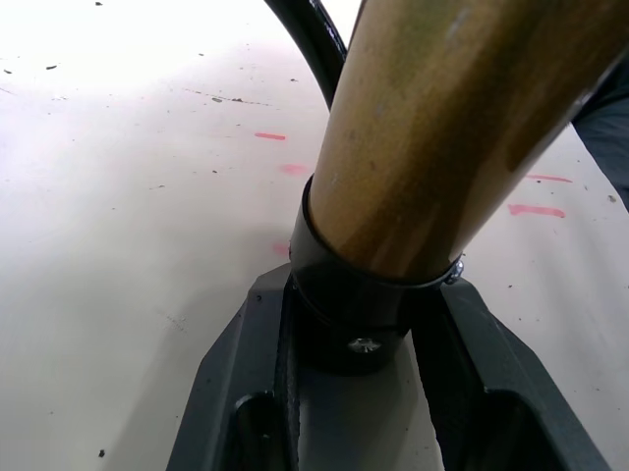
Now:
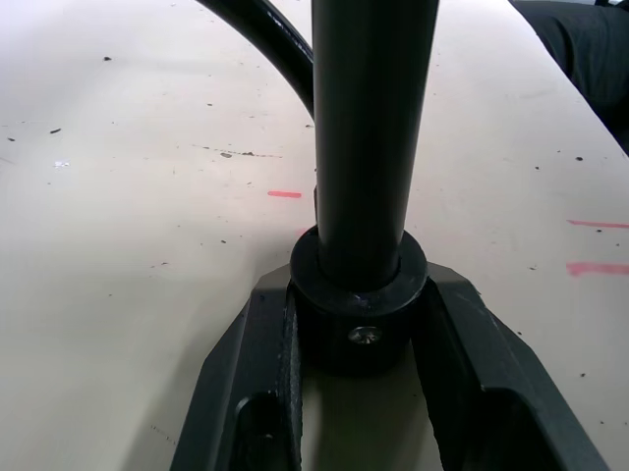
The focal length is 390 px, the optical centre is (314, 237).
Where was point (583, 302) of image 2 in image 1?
[518, 234]
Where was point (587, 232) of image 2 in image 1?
[529, 182]
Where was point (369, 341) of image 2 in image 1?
on the gripper
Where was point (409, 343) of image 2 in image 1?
on the gripper
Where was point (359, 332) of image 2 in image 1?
on the gripper
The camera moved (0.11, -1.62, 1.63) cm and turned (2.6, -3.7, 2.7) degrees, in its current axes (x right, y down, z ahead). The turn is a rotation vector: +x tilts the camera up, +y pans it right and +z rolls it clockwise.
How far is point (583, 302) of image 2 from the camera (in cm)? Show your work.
In image 1: (518, 234)
Lens distortion: small
With the camera's turn undone = (518, 234) rotated by (-2.6, 3.7, -2.7) degrees = (551, 241)
Disparity in y = 241 - 302 = -61 px
Pixels from centre = 241 - 237 = 4 px
Depth = (focal length × move down - pixels from centre × move ahead) / disparity = (390 × (-1.62) - 4 × 1.63) / (-61) = (-631.8 - 6.52) / (-61) = -638.32 / (-61) = 10.5 cm
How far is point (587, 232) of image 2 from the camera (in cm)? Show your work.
In image 1: (529, 182)
Lens distortion: small
With the camera's turn undone = (529, 182) rotated by (-2.6, 3.7, -2.7) degrees = (559, 187)
Disparity in y = 187 - 232 = -45 px
Pixels from centre = 187 - 237 = -50 px
Depth = (focal length × move down - pixels from centre × move ahead) / disparity = (390 × (-1.62) - (-50) × 1.63) / (-45) = (-631.8 - (-81.5)) / (-45) = -550.3 / (-45) = 12.2 cm
